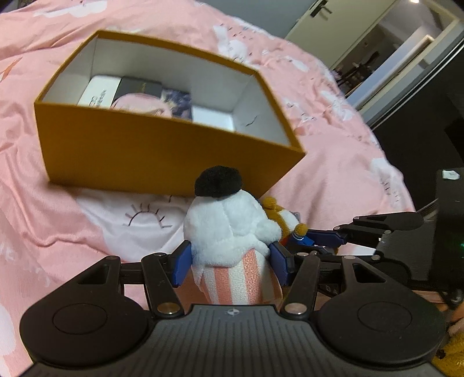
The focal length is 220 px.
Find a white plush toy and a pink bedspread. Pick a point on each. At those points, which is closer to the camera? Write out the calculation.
White plush toy: at (229, 230), depth ≈ 14.0 cm
Pink bedspread: at (55, 230), depth ≈ 16.5 cm
Depths: 14.0 < 16.5
Answer: white plush toy
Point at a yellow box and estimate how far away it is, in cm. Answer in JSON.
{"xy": [90, 147], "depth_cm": 16.5}
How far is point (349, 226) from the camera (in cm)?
22.4
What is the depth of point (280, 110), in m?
0.30
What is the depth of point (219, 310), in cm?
6.0
